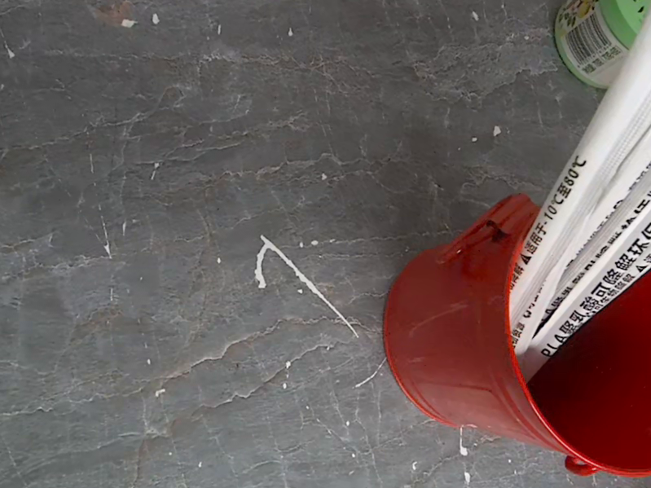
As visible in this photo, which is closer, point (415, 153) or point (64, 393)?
point (64, 393)

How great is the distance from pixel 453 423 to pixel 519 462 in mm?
56

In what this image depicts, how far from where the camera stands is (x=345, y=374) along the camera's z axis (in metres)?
0.281

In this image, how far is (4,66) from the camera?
0.861 feet

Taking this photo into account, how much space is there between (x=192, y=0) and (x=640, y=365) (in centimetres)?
27.1

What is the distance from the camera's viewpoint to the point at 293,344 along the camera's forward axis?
27.6 cm

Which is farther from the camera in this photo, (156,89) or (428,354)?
(156,89)

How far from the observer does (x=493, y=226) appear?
212mm

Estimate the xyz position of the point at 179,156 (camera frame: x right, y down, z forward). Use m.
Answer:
(-0.075, -0.042, 0.277)

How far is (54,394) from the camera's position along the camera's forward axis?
0.802 ft

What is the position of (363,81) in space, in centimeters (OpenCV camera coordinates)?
(2.1, -8.6, 31.2)

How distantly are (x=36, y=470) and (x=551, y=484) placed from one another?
10.15 inches

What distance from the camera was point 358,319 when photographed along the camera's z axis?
0.287m

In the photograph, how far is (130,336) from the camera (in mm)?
257

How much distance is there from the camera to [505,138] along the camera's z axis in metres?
0.329

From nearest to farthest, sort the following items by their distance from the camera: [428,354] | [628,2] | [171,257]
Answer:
[428,354], [171,257], [628,2]

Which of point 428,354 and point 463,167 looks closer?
point 428,354

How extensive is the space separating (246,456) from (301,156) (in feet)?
0.477

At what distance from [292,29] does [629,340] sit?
0.221 metres

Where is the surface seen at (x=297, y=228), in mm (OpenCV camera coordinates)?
(-15, -8, 287)

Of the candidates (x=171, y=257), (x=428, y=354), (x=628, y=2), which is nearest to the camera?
(x=428, y=354)

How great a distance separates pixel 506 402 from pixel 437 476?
4.30 inches

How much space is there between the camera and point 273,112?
0.966 feet
